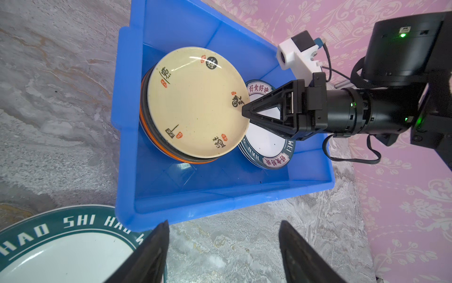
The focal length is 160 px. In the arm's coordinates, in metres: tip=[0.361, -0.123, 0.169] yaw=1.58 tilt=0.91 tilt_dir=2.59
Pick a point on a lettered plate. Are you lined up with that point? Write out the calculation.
Lettered plate: at (71, 244)
Where the gripper would land, going straight down: (184, 216)
Gap right in the image: about -0.083 m
Gap up in the image: about -0.028 m
Image right, in the arm's axes = (cos(yaw), sin(yaw)) = (cos(1.58), sin(1.58)) = (-0.009, 1.000)
Image up, in the arm's axes = (-sin(yaw), cos(yaw)) = (-1.000, -0.009)
Move = gap right * image right + gap up * image up = -0.083 * (-0.009, 1.000) + (-0.028) * (-1.000, -0.009) = (0.029, -0.083) m
Target = tip + move = (0.361, -0.123) + (0.029, -0.083) = (0.390, -0.206) m
Distance to move = sqrt(0.029^2 + (-0.083)^2) = 0.088 m
Lined up (within 0.02 m)? 0.088 >= 0.02, so no
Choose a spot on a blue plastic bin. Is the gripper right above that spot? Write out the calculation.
Blue plastic bin: at (165, 189)
Where the gripper would land, going straight down: (184, 216)
Gap right in the image: about 0.006 m (measured parallel to the ground, though from here the point appears left of the landing spot)
Gap up in the image: about 0.021 m
Image right, in the arm's axes = (cos(yaw), sin(yaw)) = (cos(1.58), sin(1.58)) = (-0.009, 1.000)
Image up, in the arm's axes = (-sin(yaw), cos(yaw)) = (-1.000, -0.009)
Move = gap right * image right + gap up * image up = 0.006 * (-0.009, 1.000) + 0.021 * (-1.000, -0.009) = (-0.021, 0.006) m
Target = tip + move = (0.361, -0.123) + (-0.021, 0.006) = (0.340, -0.117) m
Distance to move = sqrt((-0.021)^2 + 0.006^2) = 0.022 m
Lined up (within 0.02 m)? 0.022 >= 0.02, so no
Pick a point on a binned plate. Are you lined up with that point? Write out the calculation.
Binned plate: at (198, 95)
Where the gripper would land, going straight down: (184, 216)
Gap right in the image: about 0.033 m
Gap up in the image: about 0.148 m
Image right, in the arm's axes = (cos(yaw), sin(yaw)) = (cos(1.58), sin(1.58)) = (-0.009, 1.000)
Image up, in the arm's axes = (-sin(yaw), cos(yaw)) = (-1.000, -0.009)
Move = gap right * image right + gap up * image up = 0.033 * (-0.009, 1.000) + 0.148 * (-1.000, -0.009) = (-0.148, 0.032) m
Target = tip + move = (0.361, -0.123) + (-0.148, 0.032) = (0.213, -0.091) m
Distance to move = sqrt((-0.148)^2 + 0.032^2) = 0.151 m
Lined up (within 0.02 m)? 0.151 >= 0.02, so no
